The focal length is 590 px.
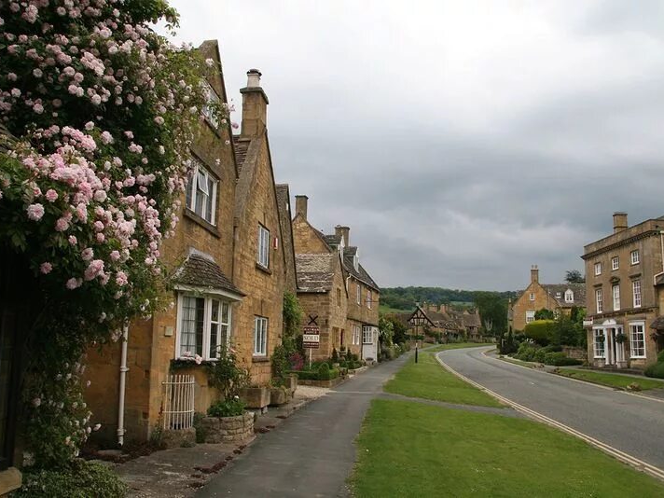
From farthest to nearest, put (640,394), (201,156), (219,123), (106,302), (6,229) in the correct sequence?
1. (640,394)
2. (201,156)
3. (219,123)
4. (106,302)
5. (6,229)

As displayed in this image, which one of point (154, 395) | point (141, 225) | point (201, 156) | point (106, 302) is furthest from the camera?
point (201, 156)

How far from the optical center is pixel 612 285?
4679cm

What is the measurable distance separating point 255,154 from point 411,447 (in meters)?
10.7

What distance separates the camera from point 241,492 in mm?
9109

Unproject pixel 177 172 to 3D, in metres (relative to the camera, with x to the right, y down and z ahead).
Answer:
(-2.46, -1.23, 9.41)

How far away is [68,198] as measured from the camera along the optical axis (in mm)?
5032

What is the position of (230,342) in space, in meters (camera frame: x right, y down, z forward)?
(-2.57, 2.39, 14.97)

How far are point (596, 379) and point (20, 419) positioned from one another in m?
37.0

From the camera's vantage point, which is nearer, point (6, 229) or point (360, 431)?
point (6, 229)

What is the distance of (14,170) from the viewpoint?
4.80 metres

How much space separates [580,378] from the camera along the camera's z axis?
1502 inches

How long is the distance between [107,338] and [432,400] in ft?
59.3

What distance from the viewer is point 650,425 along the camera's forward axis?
60.7 ft

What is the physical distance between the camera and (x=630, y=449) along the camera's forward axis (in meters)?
14.6

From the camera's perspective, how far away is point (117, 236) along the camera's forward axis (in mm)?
6000

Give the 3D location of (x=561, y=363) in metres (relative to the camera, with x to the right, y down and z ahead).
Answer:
(20.20, 10.04, 51.09)

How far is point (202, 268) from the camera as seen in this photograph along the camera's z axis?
45.7 ft

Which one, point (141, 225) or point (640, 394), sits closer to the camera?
point (141, 225)

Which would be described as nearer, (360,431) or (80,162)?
(80,162)

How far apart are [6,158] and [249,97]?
16.9 meters

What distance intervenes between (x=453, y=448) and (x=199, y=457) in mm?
5739

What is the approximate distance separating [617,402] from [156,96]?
78.7 feet
